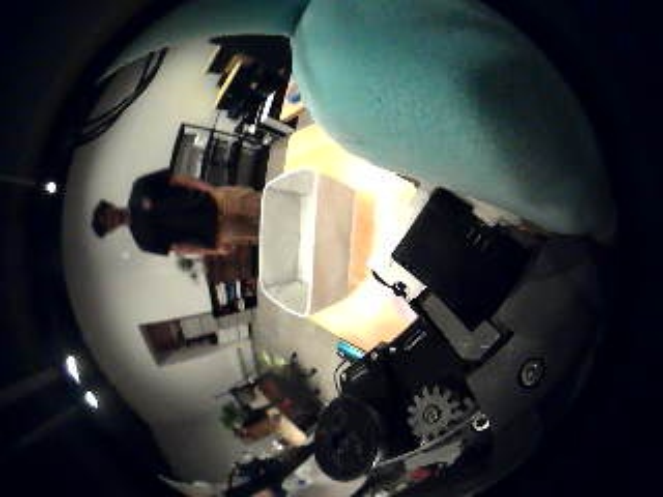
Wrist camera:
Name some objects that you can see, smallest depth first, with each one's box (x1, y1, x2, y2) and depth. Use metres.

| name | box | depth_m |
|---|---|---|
| white plastic bin | [259, 170, 354, 317] | 0.548 |
| black shelf | [170, 122, 269, 317] | 1.860 |

